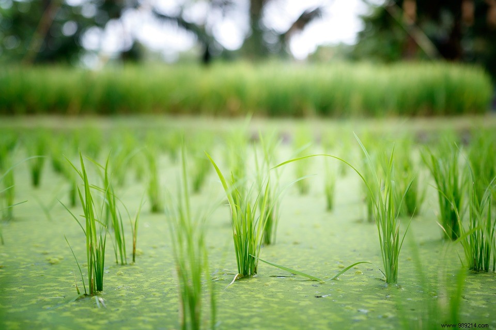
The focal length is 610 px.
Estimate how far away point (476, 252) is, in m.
1.233
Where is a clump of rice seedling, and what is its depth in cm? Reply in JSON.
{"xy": [381, 209], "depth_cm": 118.5}
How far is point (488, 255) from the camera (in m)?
1.238
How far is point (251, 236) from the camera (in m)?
1.255
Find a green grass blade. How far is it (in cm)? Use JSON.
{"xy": [289, 269], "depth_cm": 121.5}
